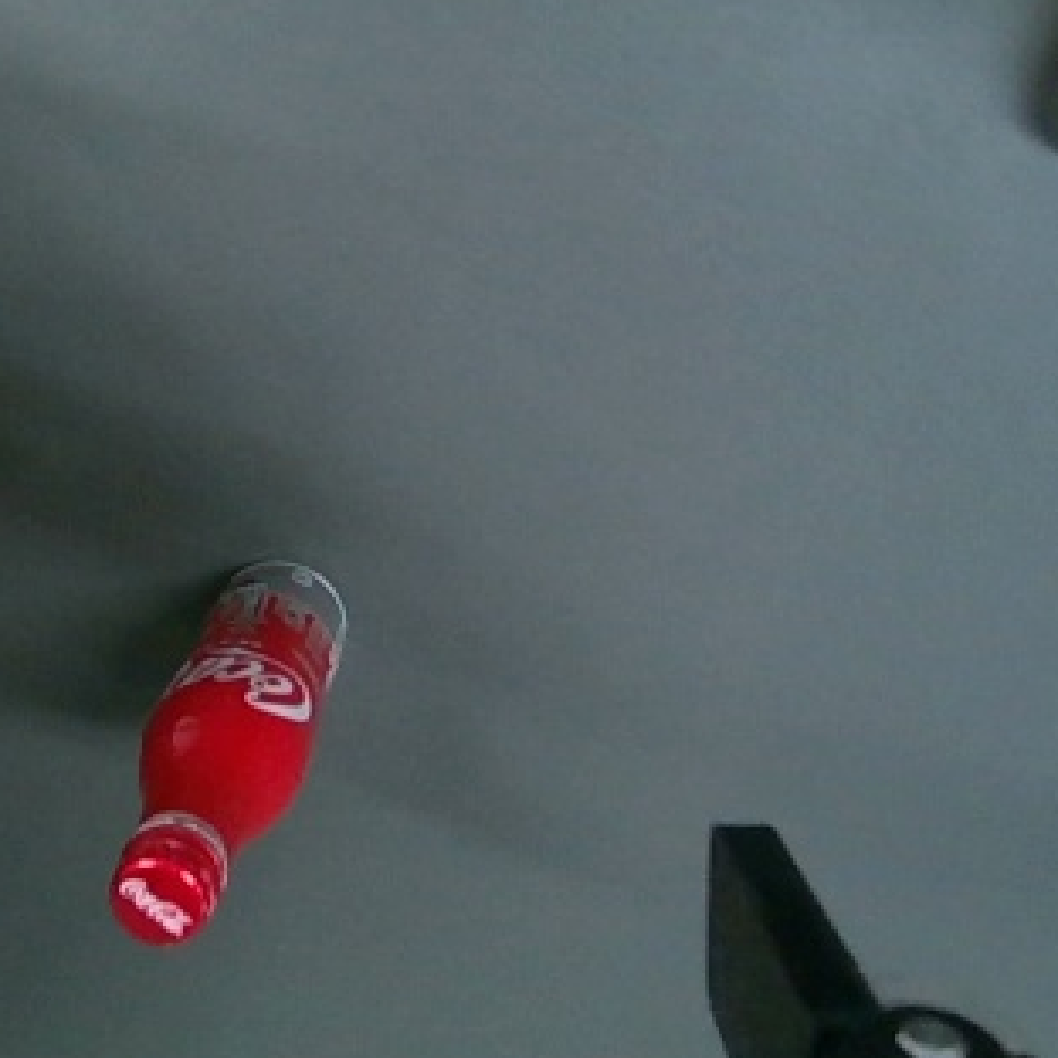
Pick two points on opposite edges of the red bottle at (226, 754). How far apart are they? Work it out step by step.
Real size: about 5.2 cm
Endpoints: (149, 716), (298, 790)
Size in pixels = sqrt((298 - 149)^2 + (790 - 716)^2) = 166 px
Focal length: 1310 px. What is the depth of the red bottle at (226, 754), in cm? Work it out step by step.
Distance from the camera = focal length * real size / size in pixels = 1310 * 5.2 / 166 = 41.0 cm
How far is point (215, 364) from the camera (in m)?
0.50
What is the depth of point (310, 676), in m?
0.46
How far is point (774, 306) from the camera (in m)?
0.48
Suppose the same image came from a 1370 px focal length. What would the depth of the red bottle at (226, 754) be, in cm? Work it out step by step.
Distance from the camera = focal length * real size / size in pixels = 1370 * 5.2 / 166 = 42.9 cm
